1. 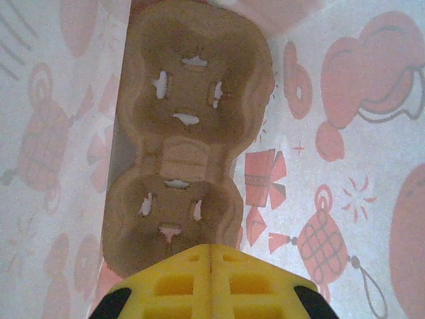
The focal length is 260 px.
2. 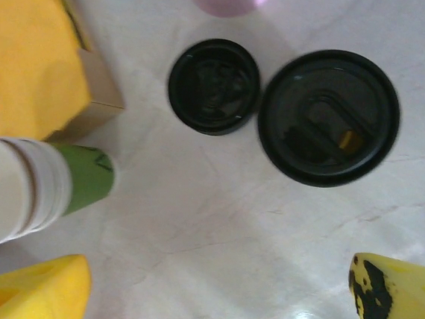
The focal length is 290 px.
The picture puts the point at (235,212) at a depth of 12.8 inches.
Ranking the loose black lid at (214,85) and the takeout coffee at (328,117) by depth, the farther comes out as the loose black lid.
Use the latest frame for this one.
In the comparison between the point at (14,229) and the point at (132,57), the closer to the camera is the point at (14,229).
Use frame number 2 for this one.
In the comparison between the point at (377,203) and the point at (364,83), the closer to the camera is the point at (364,83).
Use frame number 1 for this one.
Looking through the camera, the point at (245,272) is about 2.8 inches away.
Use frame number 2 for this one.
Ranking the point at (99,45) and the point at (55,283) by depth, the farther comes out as the point at (99,45).
